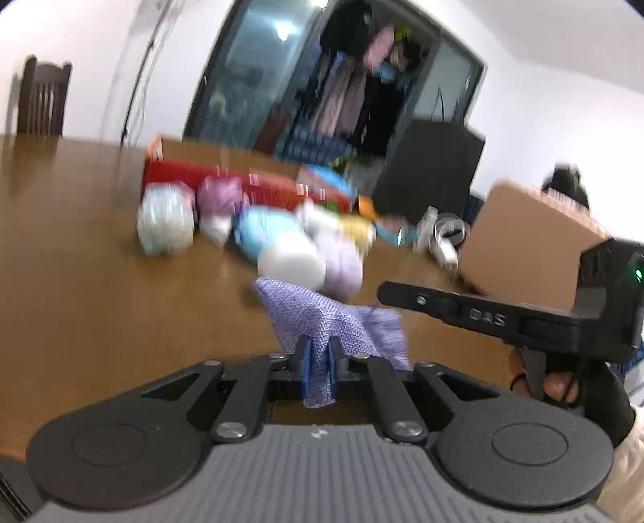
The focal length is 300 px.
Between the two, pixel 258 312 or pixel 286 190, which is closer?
pixel 258 312

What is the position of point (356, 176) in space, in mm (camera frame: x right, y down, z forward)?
(457, -1195, 3778)

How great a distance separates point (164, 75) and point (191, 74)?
0.176 m

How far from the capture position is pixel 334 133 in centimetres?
318.8

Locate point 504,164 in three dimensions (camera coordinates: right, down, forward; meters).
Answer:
(1.771, -1.000, 2.393)

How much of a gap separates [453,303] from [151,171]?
37.1 cm

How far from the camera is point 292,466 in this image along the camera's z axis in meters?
0.049

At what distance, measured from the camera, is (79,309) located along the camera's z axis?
172 mm

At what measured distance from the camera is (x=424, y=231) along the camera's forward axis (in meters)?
0.643

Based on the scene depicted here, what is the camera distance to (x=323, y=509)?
3.8cm

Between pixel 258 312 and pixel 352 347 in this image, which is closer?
pixel 352 347

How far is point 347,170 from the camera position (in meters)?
3.893

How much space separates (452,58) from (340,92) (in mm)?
1288

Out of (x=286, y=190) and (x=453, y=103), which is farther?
(x=453, y=103)

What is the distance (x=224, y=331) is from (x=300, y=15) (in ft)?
7.601

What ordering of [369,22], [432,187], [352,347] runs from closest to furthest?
[352,347]
[432,187]
[369,22]

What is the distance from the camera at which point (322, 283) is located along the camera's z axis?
30.2 centimetres

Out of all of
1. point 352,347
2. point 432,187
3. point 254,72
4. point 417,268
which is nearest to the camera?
point 352,347

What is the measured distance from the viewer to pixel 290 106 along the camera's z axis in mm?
1919

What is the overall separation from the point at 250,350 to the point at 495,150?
3.108m

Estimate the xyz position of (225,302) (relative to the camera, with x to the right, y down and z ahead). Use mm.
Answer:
(-84, 30, 256)

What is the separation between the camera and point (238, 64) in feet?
5.522

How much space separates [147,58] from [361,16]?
6.385 ft
